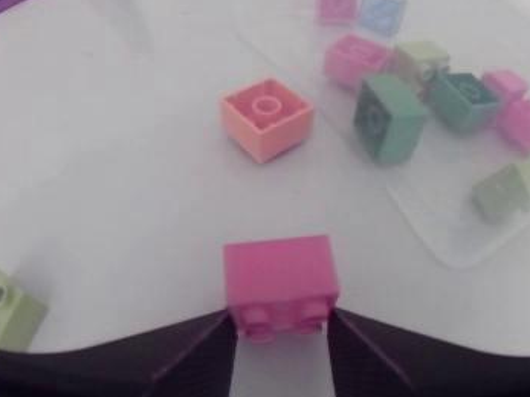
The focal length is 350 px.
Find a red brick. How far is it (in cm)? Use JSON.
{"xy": [268, 129], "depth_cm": 14.2}
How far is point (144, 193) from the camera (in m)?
0.149
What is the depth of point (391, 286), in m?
0.132
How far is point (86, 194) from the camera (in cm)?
14.7
